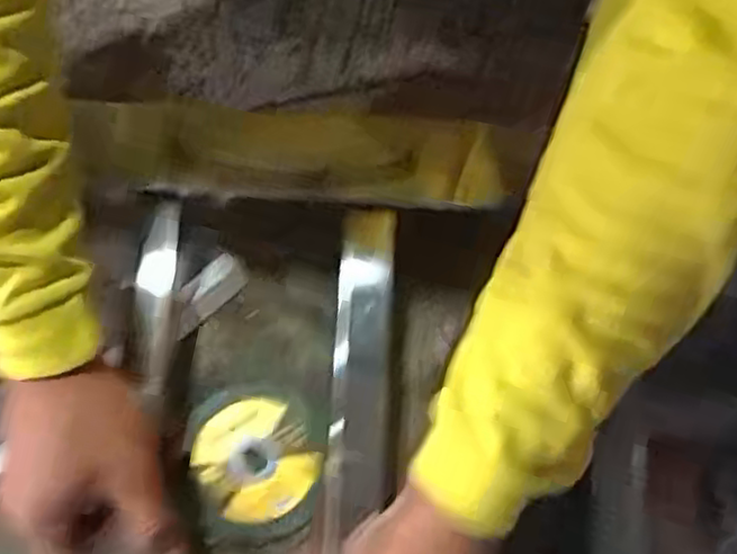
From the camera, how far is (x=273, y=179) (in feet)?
1.84

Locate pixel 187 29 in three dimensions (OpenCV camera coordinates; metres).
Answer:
(-0.118, -0.157, 0.482)

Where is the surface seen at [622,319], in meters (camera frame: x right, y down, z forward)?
(0.098, 0.018, 0.310)

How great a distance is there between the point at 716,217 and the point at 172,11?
349mm

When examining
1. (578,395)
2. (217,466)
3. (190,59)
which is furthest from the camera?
(190,59)

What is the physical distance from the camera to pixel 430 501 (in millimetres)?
332

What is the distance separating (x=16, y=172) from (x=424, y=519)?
0.776ft

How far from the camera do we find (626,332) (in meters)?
0.31

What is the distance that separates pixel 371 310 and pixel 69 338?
0.512 feet

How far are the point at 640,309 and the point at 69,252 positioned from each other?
0.800ft

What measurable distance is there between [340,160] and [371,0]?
0.365ft

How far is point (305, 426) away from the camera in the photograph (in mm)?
413

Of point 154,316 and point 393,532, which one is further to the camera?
point 154,316

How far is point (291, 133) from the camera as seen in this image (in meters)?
0.54

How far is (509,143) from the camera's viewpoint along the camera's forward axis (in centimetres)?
57.6

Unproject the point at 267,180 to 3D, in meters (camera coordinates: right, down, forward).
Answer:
(-0.078, -0.071, 0.560)

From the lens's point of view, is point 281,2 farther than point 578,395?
Yes

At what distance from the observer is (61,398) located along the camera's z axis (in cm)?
33.2

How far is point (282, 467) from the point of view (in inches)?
15.93

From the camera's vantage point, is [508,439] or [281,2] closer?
[508,439]

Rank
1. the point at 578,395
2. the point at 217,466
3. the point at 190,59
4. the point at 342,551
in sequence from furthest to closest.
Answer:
the point at 190,59, the point at 217,466, the point at 342,551, the point at 578,395

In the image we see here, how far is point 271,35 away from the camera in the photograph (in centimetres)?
48.4

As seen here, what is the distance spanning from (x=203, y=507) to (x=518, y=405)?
7.33 inches
